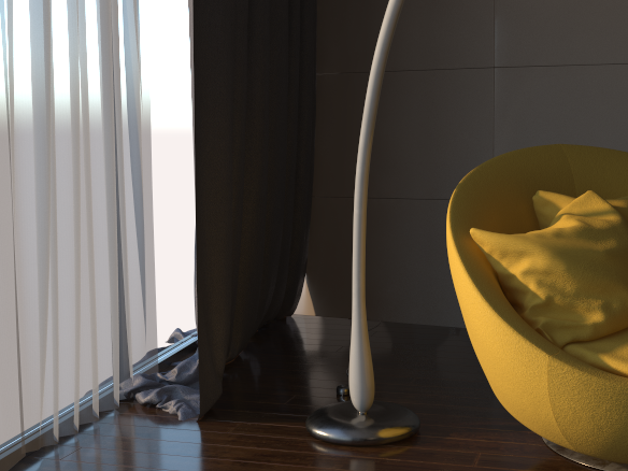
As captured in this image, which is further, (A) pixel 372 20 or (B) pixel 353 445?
(A) pixel 372 20

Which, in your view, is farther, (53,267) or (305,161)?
(305,161)

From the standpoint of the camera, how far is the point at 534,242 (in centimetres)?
288

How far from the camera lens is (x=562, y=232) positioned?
2.95 m

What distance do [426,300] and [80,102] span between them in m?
2.44

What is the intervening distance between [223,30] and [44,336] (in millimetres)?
1342

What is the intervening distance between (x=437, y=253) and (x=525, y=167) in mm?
1731

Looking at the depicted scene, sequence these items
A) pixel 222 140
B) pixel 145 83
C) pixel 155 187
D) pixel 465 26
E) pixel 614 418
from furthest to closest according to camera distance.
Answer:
pixel 465 26
pixel 155 187
pixel 145 83
pixel 222 140
pixel 614 418

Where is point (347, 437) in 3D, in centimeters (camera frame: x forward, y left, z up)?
(317, -11, -68)

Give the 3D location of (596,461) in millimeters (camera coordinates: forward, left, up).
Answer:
(2932, -890, -714)

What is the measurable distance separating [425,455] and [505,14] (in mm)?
2640

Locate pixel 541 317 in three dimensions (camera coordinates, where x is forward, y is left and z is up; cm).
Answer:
(283, -69, -25)

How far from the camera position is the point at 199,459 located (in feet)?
10.1

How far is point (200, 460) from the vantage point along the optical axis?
3.08 m

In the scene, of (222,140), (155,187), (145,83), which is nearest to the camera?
(222,140)

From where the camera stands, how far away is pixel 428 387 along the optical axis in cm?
390

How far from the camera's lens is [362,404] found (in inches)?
131

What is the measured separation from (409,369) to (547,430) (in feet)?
4.93

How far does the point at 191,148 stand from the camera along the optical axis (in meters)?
4.71

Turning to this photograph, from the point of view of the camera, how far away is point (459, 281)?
9.44ft

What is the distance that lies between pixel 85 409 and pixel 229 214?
0.90 m

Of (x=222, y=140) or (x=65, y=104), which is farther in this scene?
(x=222, y=140)

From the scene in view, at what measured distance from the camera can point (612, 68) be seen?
15.4 ft
